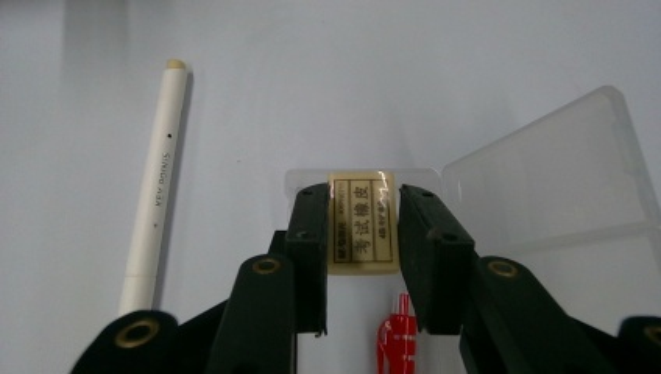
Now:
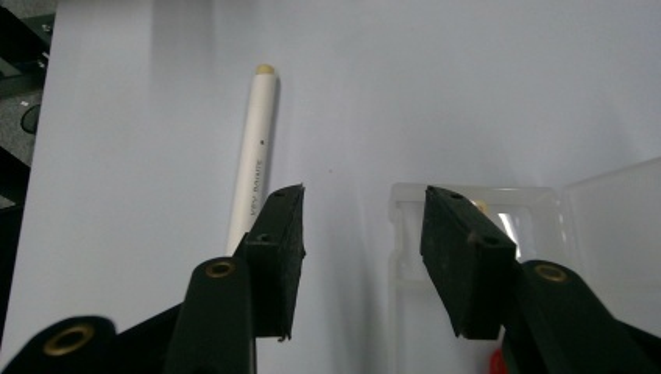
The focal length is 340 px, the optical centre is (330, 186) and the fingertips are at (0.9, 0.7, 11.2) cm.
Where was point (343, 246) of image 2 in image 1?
[249, 234]
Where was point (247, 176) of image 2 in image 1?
[153, 170]
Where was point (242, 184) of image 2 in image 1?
[148, 177]
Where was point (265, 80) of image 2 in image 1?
[175, 74]
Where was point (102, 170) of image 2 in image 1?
[10, 171]
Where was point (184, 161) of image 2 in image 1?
[96, 157]
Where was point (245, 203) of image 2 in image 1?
[150, 195]
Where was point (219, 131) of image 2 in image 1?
[131, 127]
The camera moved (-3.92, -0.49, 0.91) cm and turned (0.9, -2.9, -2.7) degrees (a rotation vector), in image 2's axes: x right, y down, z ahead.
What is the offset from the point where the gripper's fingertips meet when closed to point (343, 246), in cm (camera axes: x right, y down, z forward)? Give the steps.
Same point in image 1: (249, 234)
Lens distortion: small
With the camera's turn undone = (249, 234) rotated by (-0.9, 2.9, 2.7) degrees = (265, 235)
Disparity in x = 265 − 343 = -78 px
Pixels from centre = 265 − 330 = -65 px
Depth = (focal length × move right − pixels from centre × move ahead) / disparity = (340 × (-3.92) − (-65) × 0.91) / (-78) = (-1332.8 − (-59.15)) / (-78) = -1273.65 / (-78) = 16.3 cm
Right of the camera = (x − centre x) × depth / focal length = (343 − 330) × 16.3 / 340 = 0.6 cm
Down from the camera = (y − centre y) × depth / focal length = (246 − 186) × 16.3 / 340 = 2.9 cm
From the fingertips = (right, down, depth) − fingertips = (0.6, 2.9, 16.3) − (0.9, 0.7, 11.2) = (-0.3, 2.2, 5.1) cm
Would closing now pinch that exact spot? no
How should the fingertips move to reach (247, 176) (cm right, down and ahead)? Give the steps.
Same point in image 1: (153, 170)
Lens distortion: small
With the camera's turn undone = (153, 170) rotated by (-0.9, 2.9, 2.7) degrees = (175, 168)
Disparity in x = 175 − 247 = -72 px
Pixels from centre = 175 − 330 = -155 px
Depth = (focal length × move right − pixels from centre × move ahead) / disparity = (340 × (-3.92) − (-155) × 0.91) / (-72) = (-1332.8 − (-141.05)) / (-72) = -1191.75 / (-72) = 16.6 cm
Right of the camera = (x − centre x) × depth / focal length = (247 − 330) × 16.6 / 340 = -4.1 cm
Down from the camera = (y − centre y) × depth / focal length = (176 − 186) × 16.6 / 340 = -0.5 cm
From the fingertips = (right, down, depth) − fingertips = (-4.1, -0.5, 16.6) − (0.9, 0.7, 11.2) = (-5.0, -1.2, 5.4) cm
Would closing now pinch that exact spot? no
